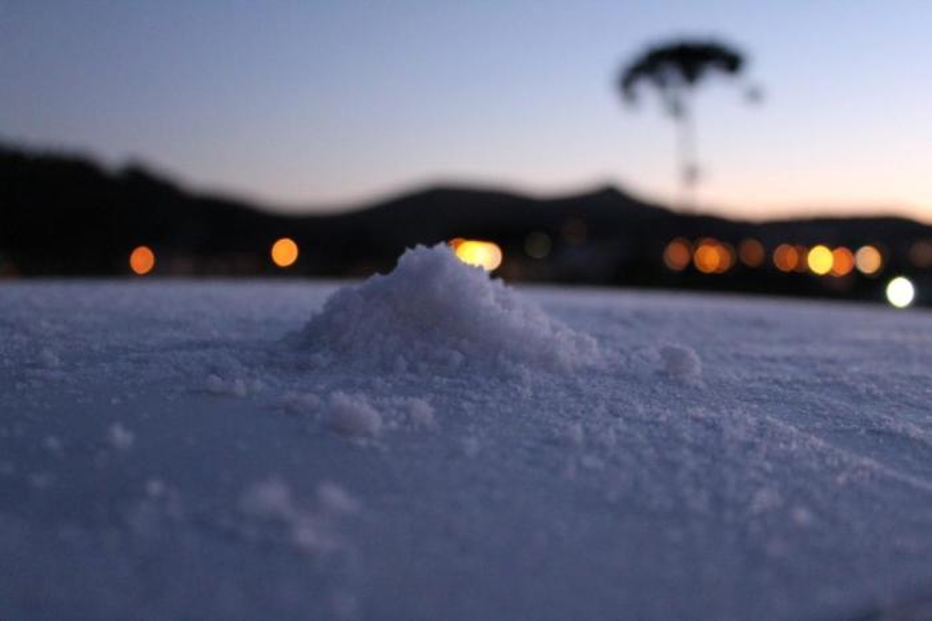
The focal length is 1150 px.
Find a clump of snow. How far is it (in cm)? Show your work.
Position in the image: (441, 321)
Edges: (318, 313), (595, 343)
Apparent span = sqrt((595 - 318)**2 + (343 - 313)**2) = 279 px
Physical span ~ 7.0 cm
Distance from the camera = focal length * physical span / apparent span = 1150 * 7.0 / 279 = 28.9 cm
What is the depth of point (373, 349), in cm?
27.9
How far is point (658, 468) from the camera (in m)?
0.232
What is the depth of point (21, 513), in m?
0.208
